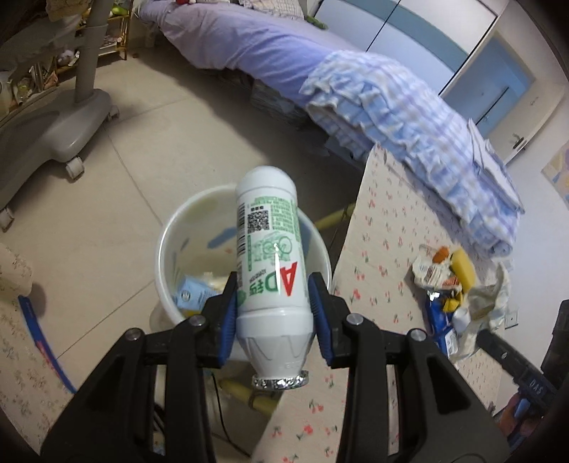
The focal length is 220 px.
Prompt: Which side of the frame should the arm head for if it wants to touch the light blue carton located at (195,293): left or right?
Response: left

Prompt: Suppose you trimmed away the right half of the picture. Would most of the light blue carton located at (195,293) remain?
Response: yes

